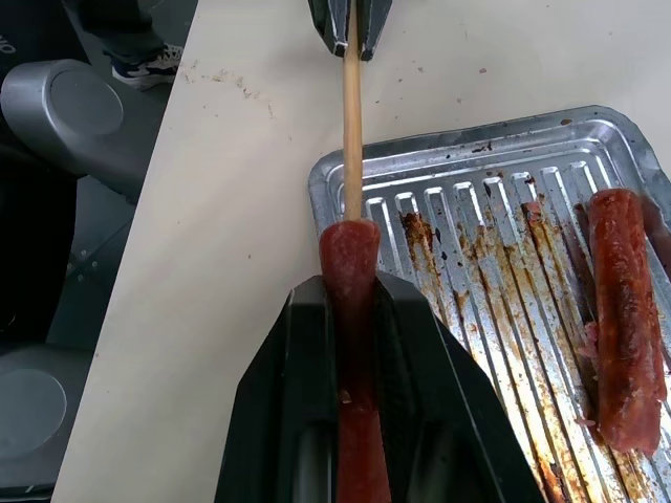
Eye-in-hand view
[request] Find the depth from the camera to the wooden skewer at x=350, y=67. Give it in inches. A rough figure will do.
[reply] about 5 inches
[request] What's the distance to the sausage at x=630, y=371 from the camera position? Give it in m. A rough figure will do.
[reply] about 0.14 meters
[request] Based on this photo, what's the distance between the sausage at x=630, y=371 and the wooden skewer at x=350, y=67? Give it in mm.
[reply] about 138 millimeters
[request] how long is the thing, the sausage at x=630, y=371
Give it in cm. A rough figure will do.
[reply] about 10 centimeters
